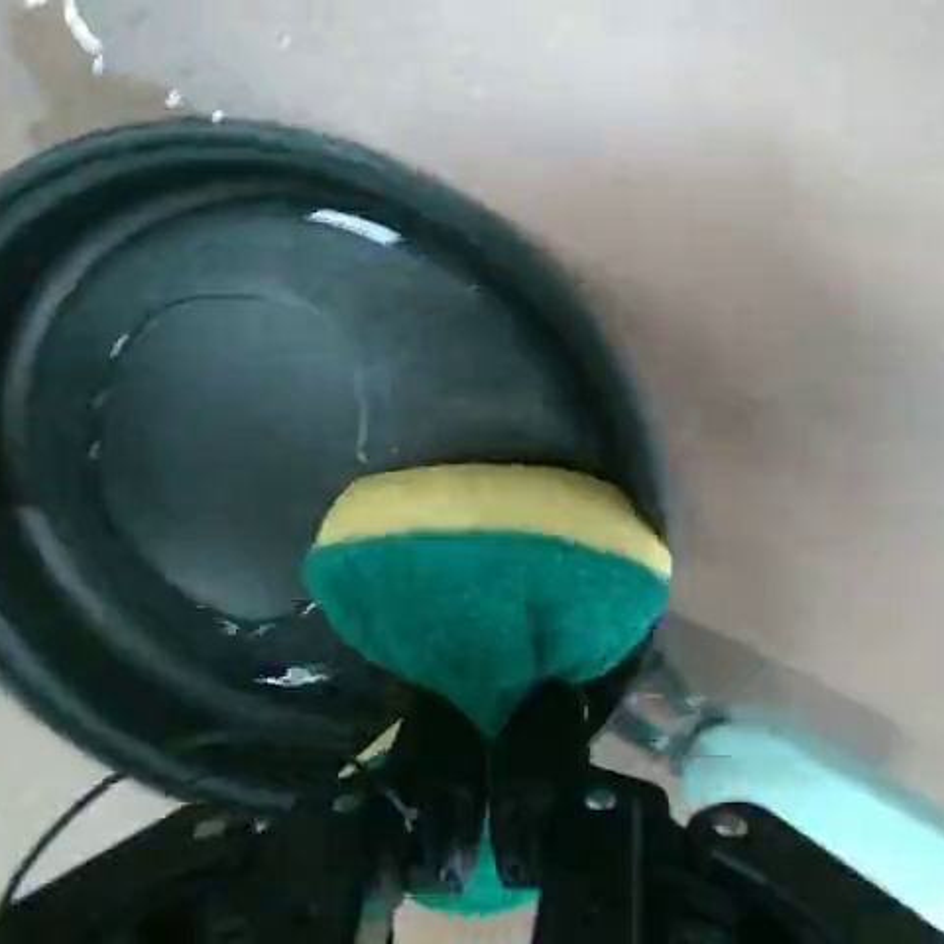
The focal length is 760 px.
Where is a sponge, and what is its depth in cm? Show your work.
Location: (484, 581)
Edge pixels: (417, 683), (556, 468)
Apparent size = √((556 - 417)² + (683 - 468)²) = 256 px
True size ≈ 5.1 cm
Distance from the camera = focal length · true size / apparent size = 760 · 5.1 / 256 = 15.1 cm
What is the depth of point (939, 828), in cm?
15.2
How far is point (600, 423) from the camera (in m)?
0.154
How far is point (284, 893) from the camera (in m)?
0.087
